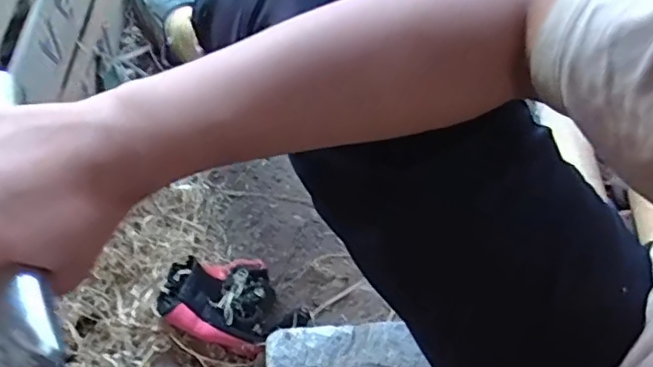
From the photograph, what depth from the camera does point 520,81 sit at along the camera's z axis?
328mm

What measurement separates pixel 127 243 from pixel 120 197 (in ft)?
1.273

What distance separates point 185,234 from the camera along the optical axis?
679mm

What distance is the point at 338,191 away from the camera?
0.393m

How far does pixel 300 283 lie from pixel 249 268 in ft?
0.257

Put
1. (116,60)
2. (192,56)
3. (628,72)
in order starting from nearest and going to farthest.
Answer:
(628,72) < (192,56) < (116,60)

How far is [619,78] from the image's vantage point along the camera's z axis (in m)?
0.249

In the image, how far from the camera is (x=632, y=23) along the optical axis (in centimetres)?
24.3

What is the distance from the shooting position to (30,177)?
25.9cm

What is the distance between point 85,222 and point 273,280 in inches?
17.19

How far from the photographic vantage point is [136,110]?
28.0cm

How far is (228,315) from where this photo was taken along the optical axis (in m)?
0.617

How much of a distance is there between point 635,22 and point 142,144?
0.231 metres

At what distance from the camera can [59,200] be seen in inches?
10.41

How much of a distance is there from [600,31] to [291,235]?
50.9cm

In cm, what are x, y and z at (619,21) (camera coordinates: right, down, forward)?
(12.6, -7.0, 24.6)

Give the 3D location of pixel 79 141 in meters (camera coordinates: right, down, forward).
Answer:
(-0.117, -0.020, 0.270)

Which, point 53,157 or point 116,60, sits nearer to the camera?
point 53,157

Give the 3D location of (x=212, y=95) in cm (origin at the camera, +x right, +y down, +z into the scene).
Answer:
(-5.8, -4.4, 28.8)

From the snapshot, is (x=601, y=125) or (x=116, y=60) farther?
(x=116, y=60)

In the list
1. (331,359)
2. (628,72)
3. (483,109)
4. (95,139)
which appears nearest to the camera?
(628,72)

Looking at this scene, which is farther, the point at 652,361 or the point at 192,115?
the point at 652,361

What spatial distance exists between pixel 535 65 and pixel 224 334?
44.0 centimetres
